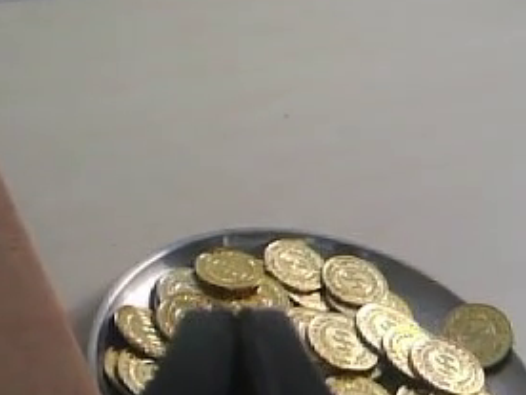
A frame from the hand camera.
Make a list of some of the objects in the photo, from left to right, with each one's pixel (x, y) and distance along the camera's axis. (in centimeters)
1. gold coin: [134, 323], 41.7 cm
2. gold coin: [174, 281], 44.8 cm
3. gold coin: [223, 270], 46.2 cm
4. gold coin: [294, 264], 47.8 cm
5. gold coin: [334, 338], 43.8 cm
6. gold coin: [353, 281], 47.9 cm
7. gold coin: [372, 321], 45.4 cm
8. gold coin: [448, 367], 43.4 cm
9. gold coin: [481, 329], 45.4 cm

